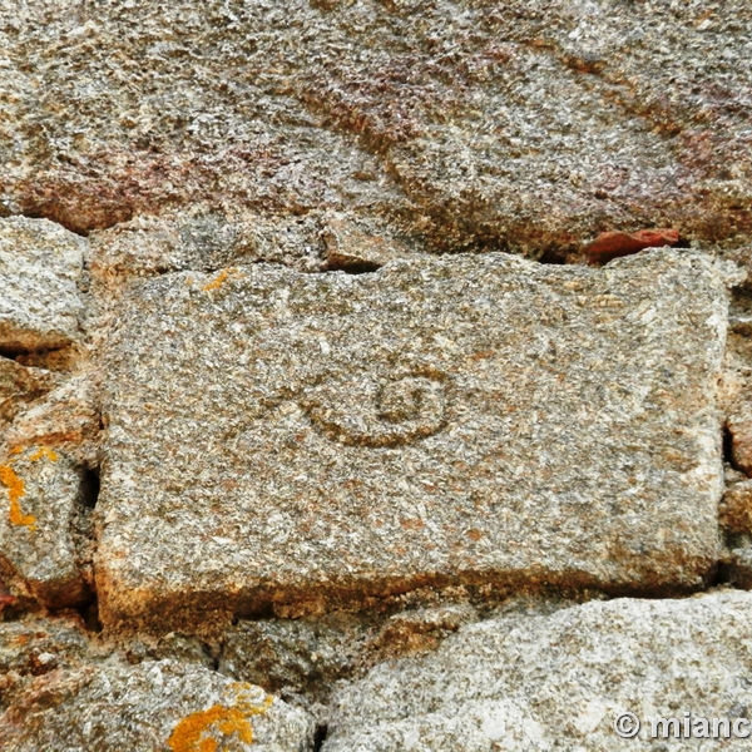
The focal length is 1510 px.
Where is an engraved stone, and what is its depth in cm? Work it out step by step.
Location: (407, 431)
Edges: (107, 461), (713, 401)
Apparent size = √((713 - 107)² + (461 - 401)²) = 609 px
Real size ≈ 45.8 cm
Depth = focal length · real size / apparent size = 1510 · 45.8 / 609 = 113.6 cm
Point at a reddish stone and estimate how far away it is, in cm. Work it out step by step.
Location: (628, 242)
Edges: (583, 251), (679, 235)
Apparent size = √((679 - 583)² + (251 - 235)²) = 97 px
Real size ≈ 8.1 cm
Depth = focal length · real size / apparent size = 1510 · 8.1 / 97 = 126.1 cm
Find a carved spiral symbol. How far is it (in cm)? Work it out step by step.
Location: (377, 410)
Edges: (306, 411), (444, 407)
Apparent size = √((444 - 306)² + (411 - 407)²) = 138 px
Real size ≈ 10.5 cm
Depth = focal length · real size / apparent size = 1510 · 10.5 / 138 = 114.9 cm
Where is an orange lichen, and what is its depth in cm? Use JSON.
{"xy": [11, 491], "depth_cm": 115.0}
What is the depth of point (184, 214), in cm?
133.8
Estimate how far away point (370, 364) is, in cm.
118.1
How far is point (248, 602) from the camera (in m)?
1.096
